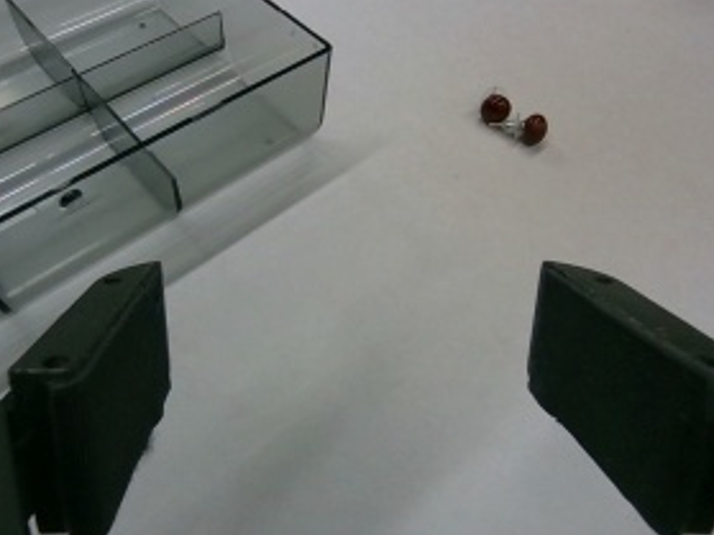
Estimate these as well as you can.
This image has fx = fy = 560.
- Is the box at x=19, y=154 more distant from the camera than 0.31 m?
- no
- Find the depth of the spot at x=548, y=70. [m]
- 0.251 m
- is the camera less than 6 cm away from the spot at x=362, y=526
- no
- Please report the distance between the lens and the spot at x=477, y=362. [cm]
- 17.3 cm
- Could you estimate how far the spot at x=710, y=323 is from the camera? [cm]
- 19.0 cm
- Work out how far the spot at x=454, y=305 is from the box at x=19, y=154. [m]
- 0.165 m
